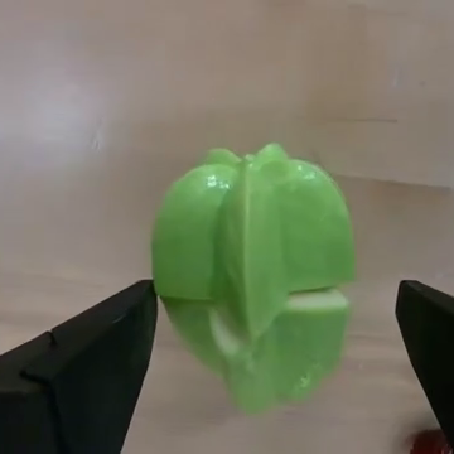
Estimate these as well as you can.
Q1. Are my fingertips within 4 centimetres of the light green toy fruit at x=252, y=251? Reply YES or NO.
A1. YES

